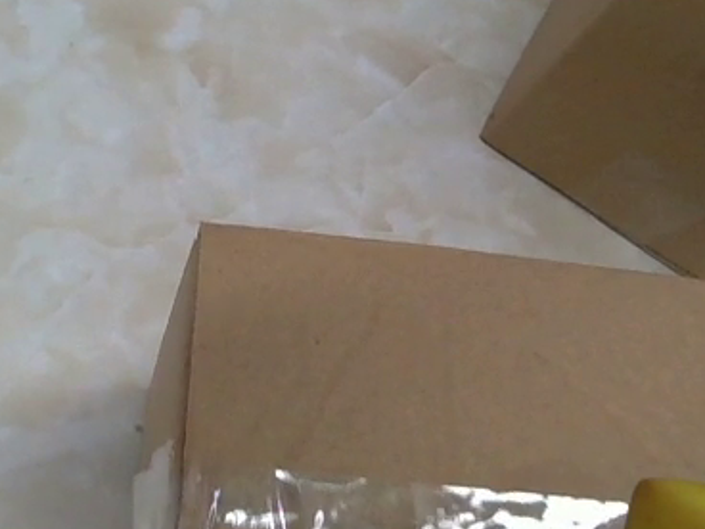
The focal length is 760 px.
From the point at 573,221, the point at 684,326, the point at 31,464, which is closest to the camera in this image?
the point at 684,326

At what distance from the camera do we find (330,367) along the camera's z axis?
126mm

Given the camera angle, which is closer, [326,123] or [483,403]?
[483,403]

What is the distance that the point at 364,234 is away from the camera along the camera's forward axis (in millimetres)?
323

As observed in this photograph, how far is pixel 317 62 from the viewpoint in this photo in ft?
1.129

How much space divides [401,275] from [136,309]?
17.4 centimetres

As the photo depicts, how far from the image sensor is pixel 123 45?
31.8 centimetres

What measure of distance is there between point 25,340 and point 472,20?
0.851 feet

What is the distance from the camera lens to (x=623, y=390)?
0.468 ft

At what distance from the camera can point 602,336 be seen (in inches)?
5.72

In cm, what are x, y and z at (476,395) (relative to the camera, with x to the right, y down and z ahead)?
(2.1, 2.3, 13.3)

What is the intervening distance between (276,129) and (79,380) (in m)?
0.134

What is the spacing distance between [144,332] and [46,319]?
3.6cm

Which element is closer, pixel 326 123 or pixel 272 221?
pixel 272 221

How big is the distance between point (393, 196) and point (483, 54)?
0.097 meters

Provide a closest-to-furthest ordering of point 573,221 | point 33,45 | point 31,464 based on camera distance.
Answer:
point 31,464 → point 33,45 → point 573,221

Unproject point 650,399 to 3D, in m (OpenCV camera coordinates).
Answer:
(0.055, 0.025, 0.144)

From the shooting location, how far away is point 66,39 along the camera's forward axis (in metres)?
0.310

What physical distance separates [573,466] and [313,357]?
49 millimetres

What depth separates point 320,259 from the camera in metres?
0.132

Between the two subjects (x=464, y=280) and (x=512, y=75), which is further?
(x=512, y=75)

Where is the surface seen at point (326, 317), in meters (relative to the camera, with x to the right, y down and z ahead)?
(-0.005, 0.009, 0.129)

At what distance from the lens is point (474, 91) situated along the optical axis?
0.366 meters
